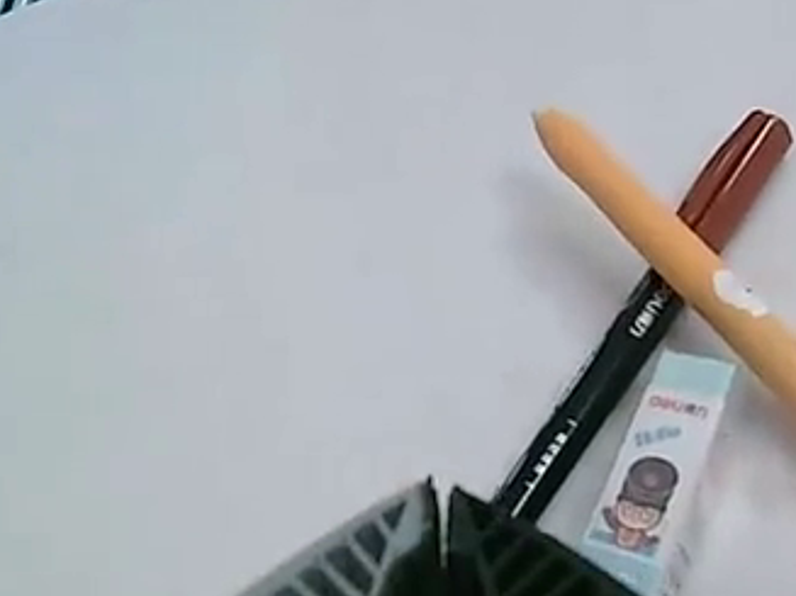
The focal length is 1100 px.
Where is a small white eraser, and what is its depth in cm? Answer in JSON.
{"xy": [648, 519], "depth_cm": 17.6}
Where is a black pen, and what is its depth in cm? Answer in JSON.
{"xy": [738, 166], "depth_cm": 20.7}
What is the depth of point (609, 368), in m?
0.195
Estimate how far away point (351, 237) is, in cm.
24.7
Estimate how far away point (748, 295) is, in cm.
18.0
